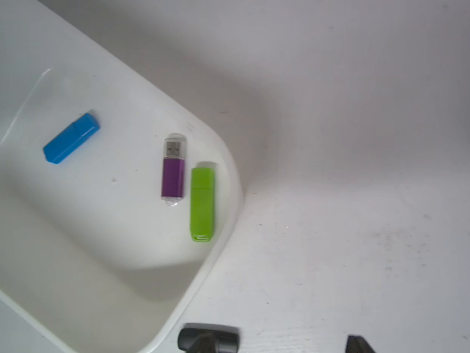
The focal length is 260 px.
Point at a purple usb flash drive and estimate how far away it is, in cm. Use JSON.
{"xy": [175, 144], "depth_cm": 22.0}
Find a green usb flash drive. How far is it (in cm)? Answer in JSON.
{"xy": [202, 174], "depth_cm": 21.6}
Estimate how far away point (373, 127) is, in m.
0.215
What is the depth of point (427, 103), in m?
0.212
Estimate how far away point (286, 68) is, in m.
0.220
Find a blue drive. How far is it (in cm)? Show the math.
Pixel: (83, 126)
Edges: (46, 159), (95, 118)
Apparent size = √((95 - 46)² + (159 - 118)²) = 64 px
Actual size ≈ 5.5 cm
Distance from the camera = focal length × actual size / apparent size = 260 × 5.5 / 64 = 22.3 cm
